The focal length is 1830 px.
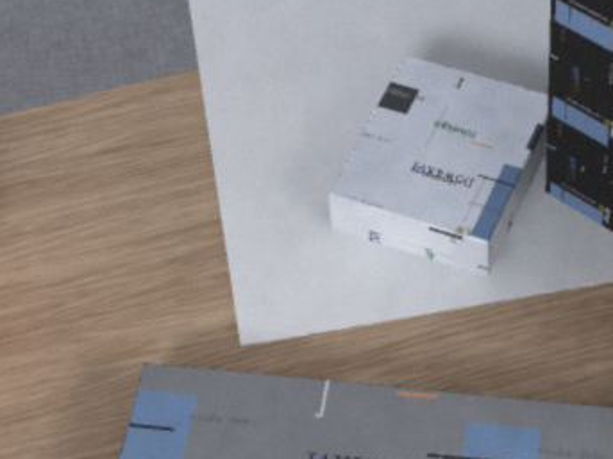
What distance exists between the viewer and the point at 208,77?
0.858 m

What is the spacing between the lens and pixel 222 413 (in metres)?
0.720

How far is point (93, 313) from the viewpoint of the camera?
30.91 inches

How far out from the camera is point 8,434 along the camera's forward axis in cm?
75.3

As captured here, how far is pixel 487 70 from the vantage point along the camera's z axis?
846mm

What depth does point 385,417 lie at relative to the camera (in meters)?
0.713
